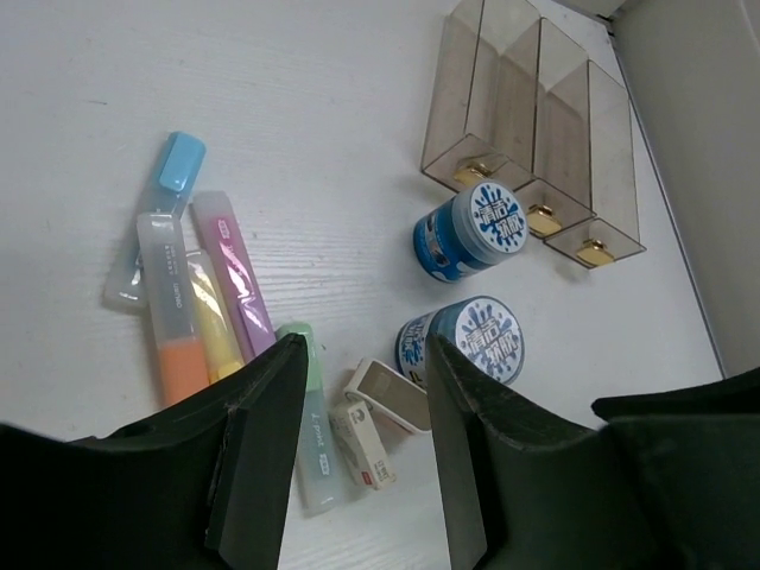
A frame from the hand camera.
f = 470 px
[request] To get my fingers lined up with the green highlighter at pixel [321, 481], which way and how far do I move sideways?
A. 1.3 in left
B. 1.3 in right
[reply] A. 1.3 in left
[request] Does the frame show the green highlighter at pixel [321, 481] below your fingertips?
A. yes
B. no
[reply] A. yes
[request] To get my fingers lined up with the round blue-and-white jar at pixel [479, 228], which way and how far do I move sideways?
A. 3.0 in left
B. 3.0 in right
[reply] B. 3.0 in right
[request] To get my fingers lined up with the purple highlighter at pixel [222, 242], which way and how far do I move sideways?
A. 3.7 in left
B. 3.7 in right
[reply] A. 3.7 in left
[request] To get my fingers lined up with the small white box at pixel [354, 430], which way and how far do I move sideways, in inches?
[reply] 0.5 in left
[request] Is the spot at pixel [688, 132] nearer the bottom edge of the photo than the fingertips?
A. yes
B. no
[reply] B. no
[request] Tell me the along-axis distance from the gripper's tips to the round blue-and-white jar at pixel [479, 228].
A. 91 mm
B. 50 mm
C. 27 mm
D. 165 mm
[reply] D. 165 mm
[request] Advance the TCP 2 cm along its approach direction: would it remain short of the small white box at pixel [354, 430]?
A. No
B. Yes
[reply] B. Yes
